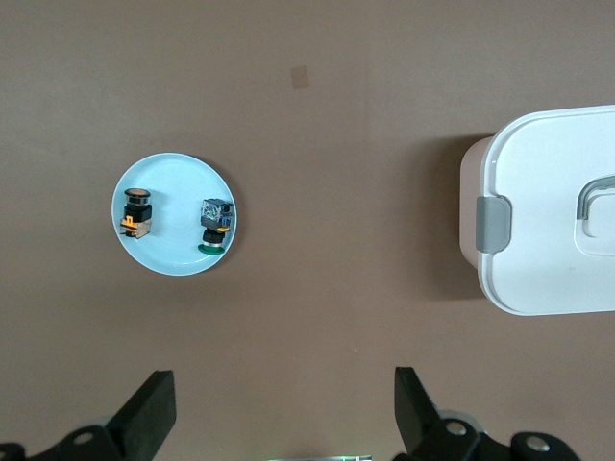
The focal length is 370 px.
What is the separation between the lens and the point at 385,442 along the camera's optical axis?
66.1 centimetres

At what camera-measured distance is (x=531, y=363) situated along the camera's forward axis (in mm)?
629

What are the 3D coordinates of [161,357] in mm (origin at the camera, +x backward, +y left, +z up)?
(-623, 250, -207)

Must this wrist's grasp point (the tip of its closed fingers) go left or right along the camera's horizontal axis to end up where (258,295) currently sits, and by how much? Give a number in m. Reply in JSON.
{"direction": "left", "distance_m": 0.075}

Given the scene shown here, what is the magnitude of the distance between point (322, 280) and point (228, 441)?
1.129 ft

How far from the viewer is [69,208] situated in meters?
0.57

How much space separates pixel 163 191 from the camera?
0.56 meters

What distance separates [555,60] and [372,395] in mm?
591

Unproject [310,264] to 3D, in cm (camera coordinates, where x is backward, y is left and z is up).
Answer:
(-59.0, 0.0, -4.7)

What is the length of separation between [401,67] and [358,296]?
34.9 cm

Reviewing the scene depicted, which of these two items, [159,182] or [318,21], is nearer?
[318,21]

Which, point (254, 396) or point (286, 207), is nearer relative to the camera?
point (286, 207)

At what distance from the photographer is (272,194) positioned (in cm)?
56.6

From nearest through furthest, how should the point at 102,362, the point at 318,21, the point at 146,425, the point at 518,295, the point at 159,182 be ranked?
the point at 146,425 < the point at 518,295 < the point at 318,21 < the point at 159,182 < the point at 102,362

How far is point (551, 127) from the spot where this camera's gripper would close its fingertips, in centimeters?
39.9

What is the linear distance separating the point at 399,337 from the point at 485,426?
239 millimetres

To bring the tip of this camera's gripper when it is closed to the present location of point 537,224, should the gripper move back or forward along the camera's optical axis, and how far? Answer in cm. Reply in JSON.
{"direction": "forward", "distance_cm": 25.4}

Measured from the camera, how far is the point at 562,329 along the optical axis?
61.6cm

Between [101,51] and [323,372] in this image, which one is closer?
[101,51]

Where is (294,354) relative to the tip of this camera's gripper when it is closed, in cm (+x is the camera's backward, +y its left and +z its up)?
(-45.9, 1.7, -13.9)

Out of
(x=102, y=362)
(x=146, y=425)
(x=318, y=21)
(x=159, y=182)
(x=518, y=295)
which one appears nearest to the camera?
(x=146, y=425)

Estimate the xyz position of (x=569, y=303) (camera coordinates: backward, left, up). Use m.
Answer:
(-0.439, -0.308, -0.081)

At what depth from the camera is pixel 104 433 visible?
107mm

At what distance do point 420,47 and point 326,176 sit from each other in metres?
0.22

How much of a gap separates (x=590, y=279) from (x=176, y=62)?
0.60 m

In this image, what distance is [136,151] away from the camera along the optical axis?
1.808ft

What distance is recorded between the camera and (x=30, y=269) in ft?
1.93
